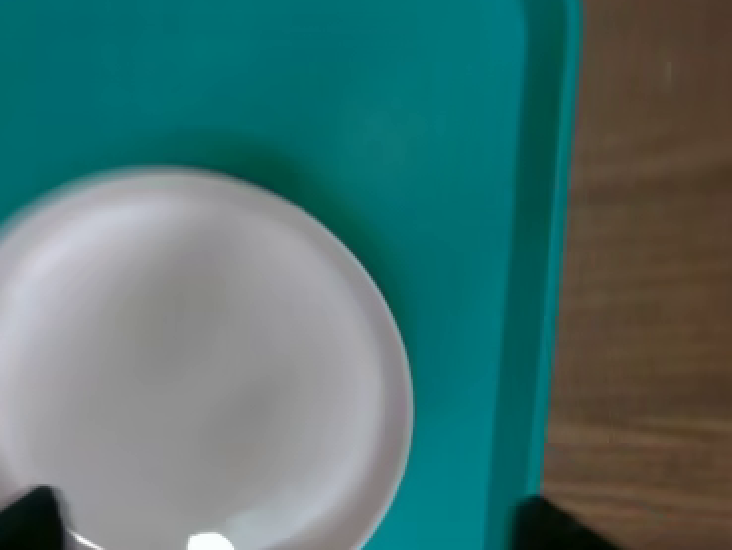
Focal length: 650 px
- how far is the spot at pixel (705, 74) from the spot at pixel (48, 143) in real life
- Approximately 27.1 centimeters.
- Please give distance of the spot at pixel (689, 112) from the spot at pixel (185, 475).
- Approximately 26.0 centimeters.
- What depth does the camera see the spot at pixel (48, 143) at?
- Approximately 25.2 centimeters.
- Find the distance between the spot at pixel (689, 112) and the camera.
- Approximately 28.3 centimeters.
- If I'm looking through this camera, how far away is the spot at pixel (360, 259)?
- Approximately 27.1 centimeters.
- What's the depth to the spot at pixel (185, 475)?
- Approximately 26.7 centimeters.
- Please tell me the depth of the spot at pixel (705, 74) as seen from the camera.
- Approximately 28.2 centimeters.
- Distance between the spot at pixel (243, 76) and the spot at pixel (360, 259) please
- Approximately 8.8 centimeters.
